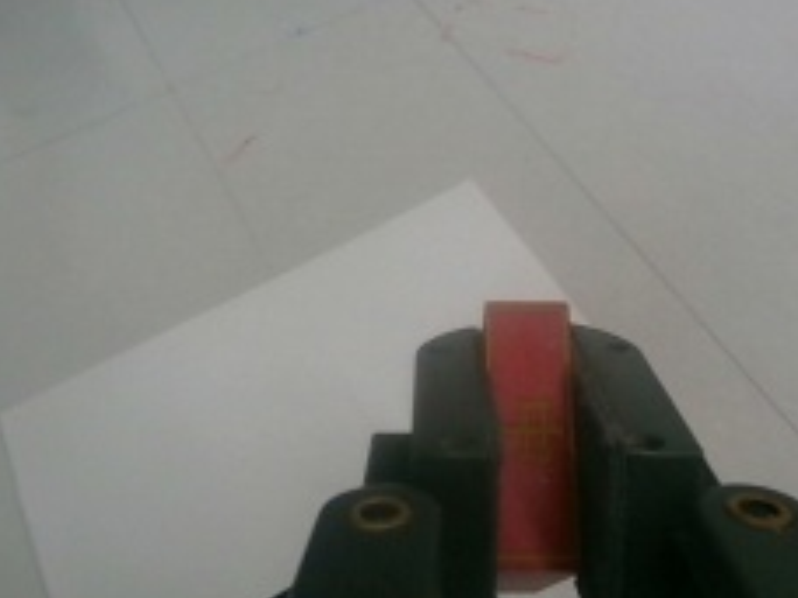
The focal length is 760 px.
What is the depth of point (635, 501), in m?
0.075
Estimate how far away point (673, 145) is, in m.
0.231
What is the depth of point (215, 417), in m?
0.198
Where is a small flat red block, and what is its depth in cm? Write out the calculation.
Location: (530, 438)
Opposite edges: (526, 301), (536, 587)
Apparent span = √((536 - 526)² + (587 - 301)²) = 286 px
Physical span ≈ 3.7 cm
Depth = focal length × physical span / apparent span = 760 × 3.7 / 286 = 9.8 cm
